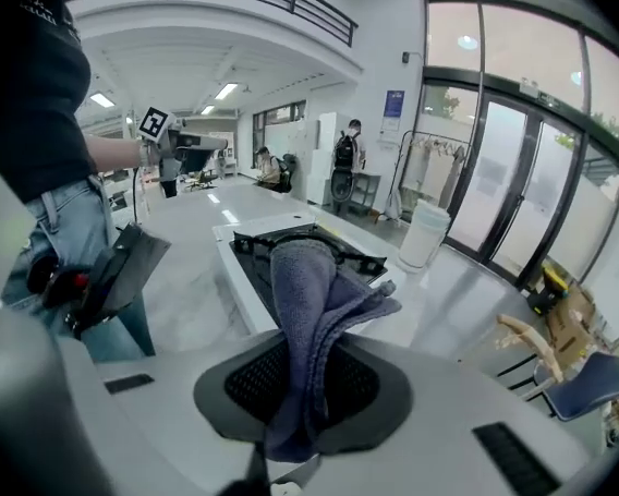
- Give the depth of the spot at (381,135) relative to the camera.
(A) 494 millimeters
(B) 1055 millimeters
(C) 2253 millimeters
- (C)
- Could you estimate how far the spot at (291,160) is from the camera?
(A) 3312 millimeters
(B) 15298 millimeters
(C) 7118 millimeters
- (A)
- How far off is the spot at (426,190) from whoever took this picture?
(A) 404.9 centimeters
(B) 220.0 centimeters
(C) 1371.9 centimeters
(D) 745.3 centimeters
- (B)
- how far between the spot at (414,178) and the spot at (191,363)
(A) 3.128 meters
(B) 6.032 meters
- (A)
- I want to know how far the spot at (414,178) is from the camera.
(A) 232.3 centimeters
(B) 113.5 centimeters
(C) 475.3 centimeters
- (A)
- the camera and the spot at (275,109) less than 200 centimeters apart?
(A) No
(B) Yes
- (A)
